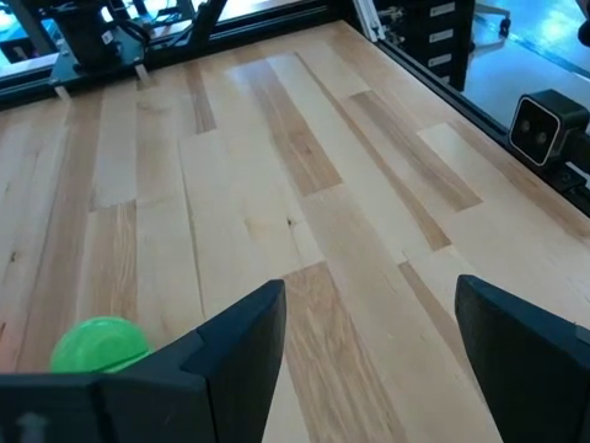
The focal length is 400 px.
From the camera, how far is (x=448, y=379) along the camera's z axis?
21.2 cm

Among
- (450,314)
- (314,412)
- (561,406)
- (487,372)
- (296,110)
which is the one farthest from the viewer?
(296,110)

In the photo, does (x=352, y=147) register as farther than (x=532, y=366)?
Yes

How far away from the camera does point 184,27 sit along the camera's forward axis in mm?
628

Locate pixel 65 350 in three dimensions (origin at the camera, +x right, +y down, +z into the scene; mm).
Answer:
(-123, 69, 225)

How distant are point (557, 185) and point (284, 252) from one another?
0.716 ft

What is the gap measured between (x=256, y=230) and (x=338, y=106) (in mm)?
195

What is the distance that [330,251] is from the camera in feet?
0.963

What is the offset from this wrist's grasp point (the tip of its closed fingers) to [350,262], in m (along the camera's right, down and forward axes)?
(0.020, 0.009, 0.175)

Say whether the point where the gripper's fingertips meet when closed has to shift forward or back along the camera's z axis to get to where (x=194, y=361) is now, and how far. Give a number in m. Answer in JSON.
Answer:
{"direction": "back", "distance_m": 0.044}

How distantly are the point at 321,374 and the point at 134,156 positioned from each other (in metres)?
0.320

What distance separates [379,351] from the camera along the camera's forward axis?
0.232 metres

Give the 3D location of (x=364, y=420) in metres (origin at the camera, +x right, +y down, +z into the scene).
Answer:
(0.037, 0.106, 0.207)

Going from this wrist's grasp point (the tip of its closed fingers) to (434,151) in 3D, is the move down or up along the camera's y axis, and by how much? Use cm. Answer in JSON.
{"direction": "up", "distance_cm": 8.4}

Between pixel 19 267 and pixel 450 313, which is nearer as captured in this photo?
pixel 450 313

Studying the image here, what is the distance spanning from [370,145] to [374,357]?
0.214 metres

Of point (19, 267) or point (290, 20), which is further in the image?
point (290, 20)

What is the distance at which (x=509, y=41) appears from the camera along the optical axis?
2432 millimetres

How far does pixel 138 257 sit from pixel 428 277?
0.224 meters

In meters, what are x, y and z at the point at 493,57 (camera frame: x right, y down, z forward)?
(1.205, -0.997, 2.310)

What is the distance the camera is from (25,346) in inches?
11.29

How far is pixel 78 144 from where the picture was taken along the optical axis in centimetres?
48.1

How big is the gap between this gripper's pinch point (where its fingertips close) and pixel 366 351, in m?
0.140

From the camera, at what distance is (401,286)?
0.855 ft

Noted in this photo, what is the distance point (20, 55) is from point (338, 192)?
2.468 m

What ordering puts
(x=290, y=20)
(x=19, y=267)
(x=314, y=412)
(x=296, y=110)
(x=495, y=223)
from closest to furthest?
(x=314, y=412)
(x=495, y=223)
(x=19, y=267)
(x=296, y=110)
(x=290, y=20)

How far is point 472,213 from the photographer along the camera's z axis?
293 millimetres
